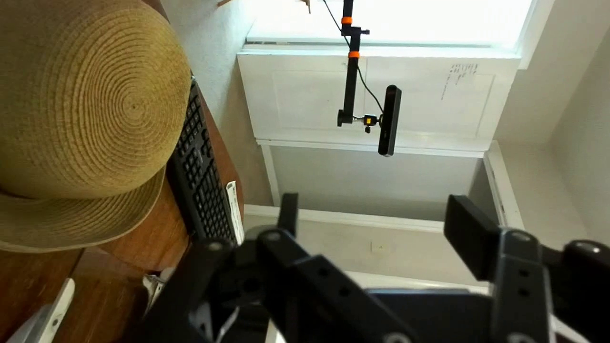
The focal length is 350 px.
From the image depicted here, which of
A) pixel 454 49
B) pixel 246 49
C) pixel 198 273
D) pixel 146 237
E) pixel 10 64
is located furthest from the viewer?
pixel 246 49

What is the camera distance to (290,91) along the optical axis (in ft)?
9.525

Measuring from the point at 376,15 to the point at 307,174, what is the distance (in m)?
1.657

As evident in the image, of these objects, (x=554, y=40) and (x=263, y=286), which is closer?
(x=263, y=286)

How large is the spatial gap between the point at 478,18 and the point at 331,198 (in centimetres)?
212.0

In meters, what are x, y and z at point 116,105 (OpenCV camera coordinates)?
(-0.147, -0.051, 0.270)

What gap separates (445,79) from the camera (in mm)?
2513

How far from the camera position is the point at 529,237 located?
11.9 cm

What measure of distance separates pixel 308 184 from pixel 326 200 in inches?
11.60

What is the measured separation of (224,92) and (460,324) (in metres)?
2.665

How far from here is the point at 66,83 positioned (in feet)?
0.753

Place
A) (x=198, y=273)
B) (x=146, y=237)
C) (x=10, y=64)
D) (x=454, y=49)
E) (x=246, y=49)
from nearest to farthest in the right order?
(x=198, y=273) → (x=10, y=64) → (x=146, y=237) → (x=454, y=49) → (x=246, y=49)

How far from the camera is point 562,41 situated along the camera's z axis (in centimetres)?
249.2

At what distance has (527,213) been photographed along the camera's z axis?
8.863 feet

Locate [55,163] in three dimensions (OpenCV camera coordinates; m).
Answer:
(-0.173, -0.006, 0.240)

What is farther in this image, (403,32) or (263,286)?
(403,32)

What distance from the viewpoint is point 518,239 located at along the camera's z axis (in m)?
0.118

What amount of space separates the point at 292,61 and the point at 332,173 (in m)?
1.250

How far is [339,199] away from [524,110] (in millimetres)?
1872

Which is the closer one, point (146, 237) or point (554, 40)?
point (146, 237)

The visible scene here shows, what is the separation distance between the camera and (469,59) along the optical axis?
94.10 inches

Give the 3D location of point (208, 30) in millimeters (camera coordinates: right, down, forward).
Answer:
(-650, -928, 2282)

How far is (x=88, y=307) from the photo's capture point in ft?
1.289
